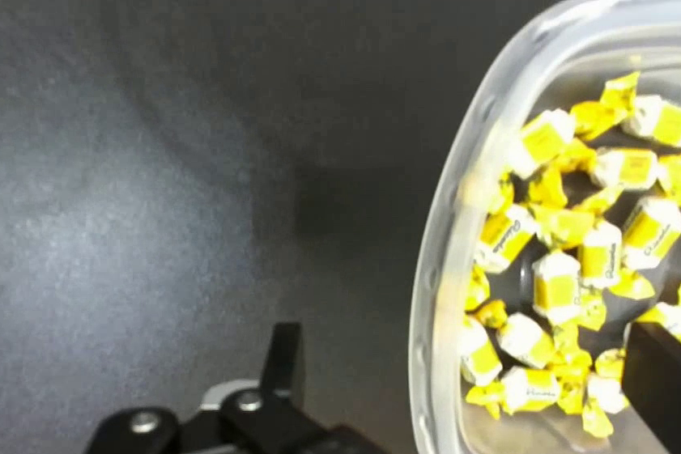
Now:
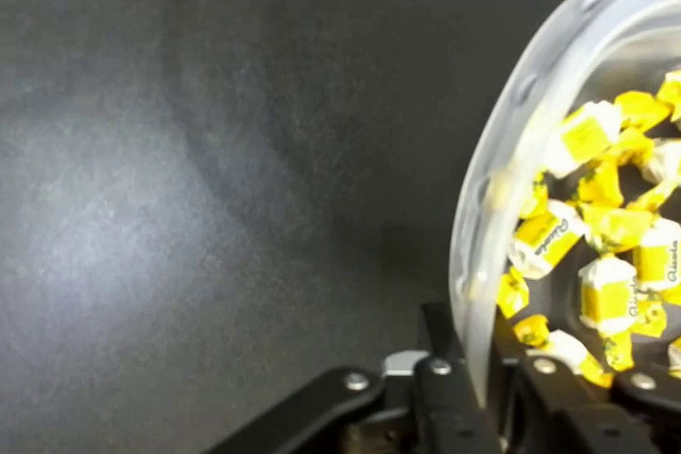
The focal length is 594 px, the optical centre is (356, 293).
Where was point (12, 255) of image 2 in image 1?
[50, 340]
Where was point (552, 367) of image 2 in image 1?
moved
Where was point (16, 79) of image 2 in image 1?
[34, 185]
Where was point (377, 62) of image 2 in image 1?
[359, 124]
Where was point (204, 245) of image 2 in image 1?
[223, 306]
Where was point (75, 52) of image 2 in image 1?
[85, 153]
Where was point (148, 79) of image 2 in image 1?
[154, 168]
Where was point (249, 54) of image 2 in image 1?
[243, 133]
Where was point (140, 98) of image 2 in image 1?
[149, 185]
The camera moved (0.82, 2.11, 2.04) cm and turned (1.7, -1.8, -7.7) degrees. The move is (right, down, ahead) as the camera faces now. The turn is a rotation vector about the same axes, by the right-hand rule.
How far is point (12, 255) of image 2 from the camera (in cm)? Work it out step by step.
In image 1: (50, 340)
Lens distortion: small
Corrected for the turn = (50, 340) rotated by (-1.7, 1.8, 7.7) degrees = (68, 317)
Shift in y = 317 − 255 = 62 px
Pixels from centre = 317 − 293 = 24 px
Depth = (focal length × move down − pixels from centre × move ahead) / shift = (594 × 2.11 − 24 × 2.04) / 62 = (1253.34 − 48.96) / 62 = 1204.38 / 62 = 19.4 cm
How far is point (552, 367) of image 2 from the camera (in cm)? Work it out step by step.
In image 1: it moved, so can't triangulate
Depth ≈ 12.8 cm
